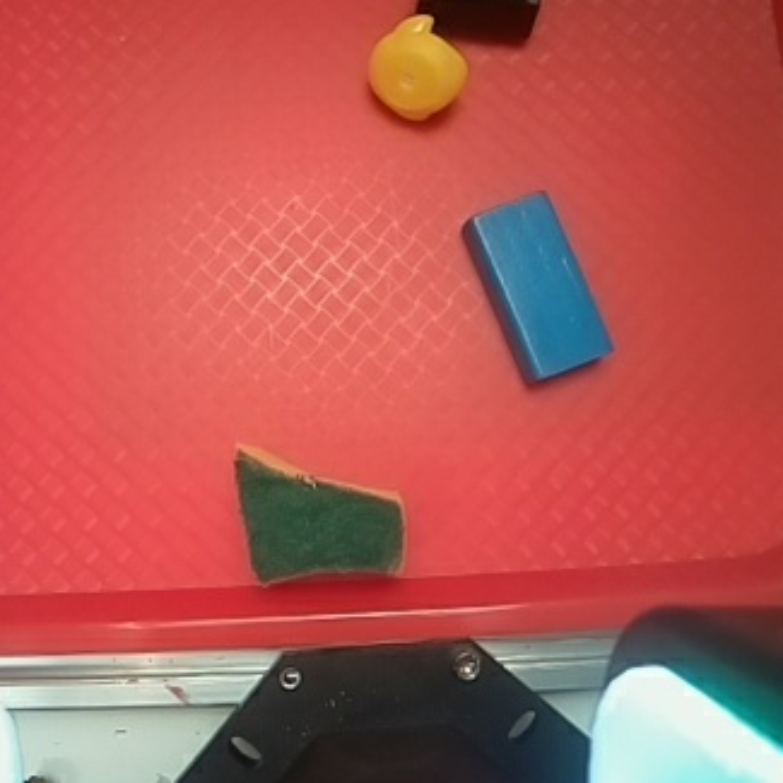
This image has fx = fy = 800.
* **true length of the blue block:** 61 mm.
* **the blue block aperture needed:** 32 mm.
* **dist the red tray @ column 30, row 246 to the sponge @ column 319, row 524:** 150 mm.
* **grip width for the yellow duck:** 30 mm.
